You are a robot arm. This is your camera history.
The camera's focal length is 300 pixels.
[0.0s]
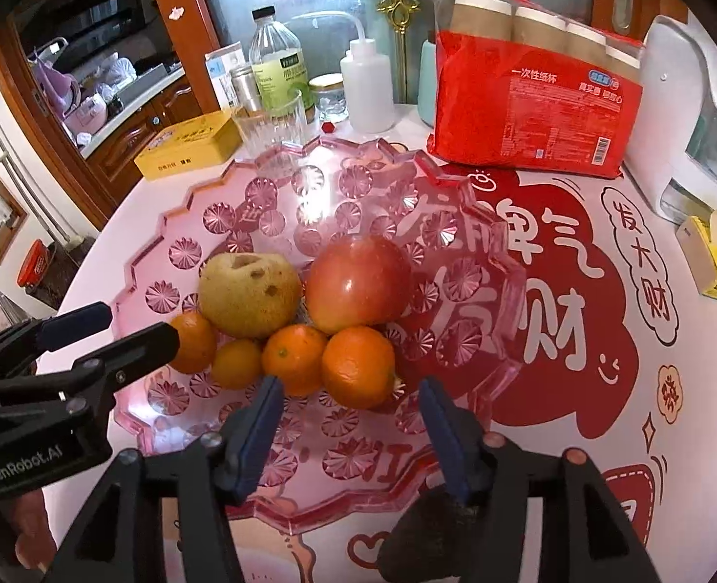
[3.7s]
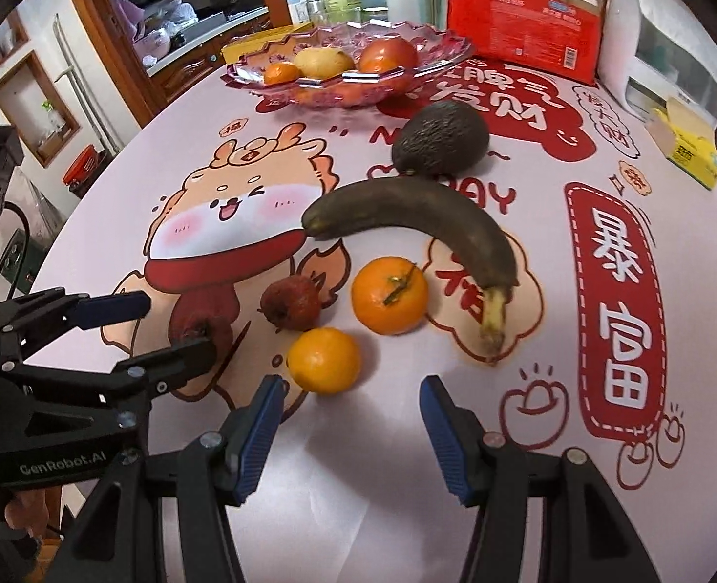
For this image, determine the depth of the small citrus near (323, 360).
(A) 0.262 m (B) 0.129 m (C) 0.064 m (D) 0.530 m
B
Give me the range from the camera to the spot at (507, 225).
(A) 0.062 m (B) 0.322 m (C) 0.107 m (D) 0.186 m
D
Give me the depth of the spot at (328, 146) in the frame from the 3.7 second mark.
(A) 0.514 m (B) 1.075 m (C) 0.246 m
C
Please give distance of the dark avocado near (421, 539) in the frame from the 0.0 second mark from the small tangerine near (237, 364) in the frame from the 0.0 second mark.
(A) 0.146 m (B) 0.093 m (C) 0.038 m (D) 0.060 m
A
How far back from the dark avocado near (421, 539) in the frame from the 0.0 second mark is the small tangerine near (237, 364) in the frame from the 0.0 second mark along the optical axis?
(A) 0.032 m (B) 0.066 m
B
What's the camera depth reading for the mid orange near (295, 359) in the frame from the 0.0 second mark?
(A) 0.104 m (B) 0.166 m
B
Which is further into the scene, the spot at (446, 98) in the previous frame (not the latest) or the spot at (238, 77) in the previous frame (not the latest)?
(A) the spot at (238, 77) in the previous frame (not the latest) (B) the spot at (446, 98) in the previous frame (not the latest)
A
